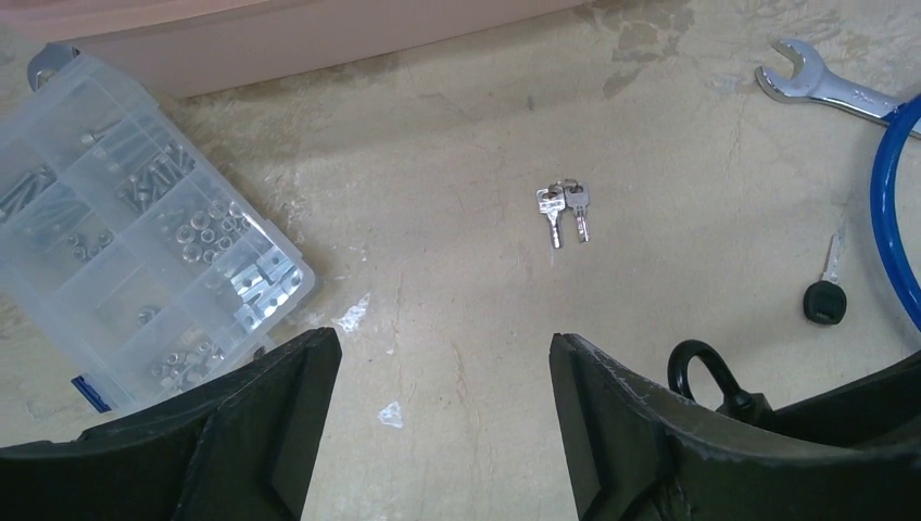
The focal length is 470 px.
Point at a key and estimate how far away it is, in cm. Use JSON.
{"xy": [551, 198], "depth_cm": 32.0}
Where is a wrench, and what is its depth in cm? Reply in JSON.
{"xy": [817, 86], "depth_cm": 32.4}
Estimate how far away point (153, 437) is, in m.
0.06
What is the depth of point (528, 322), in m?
0.32
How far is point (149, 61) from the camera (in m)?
0.26
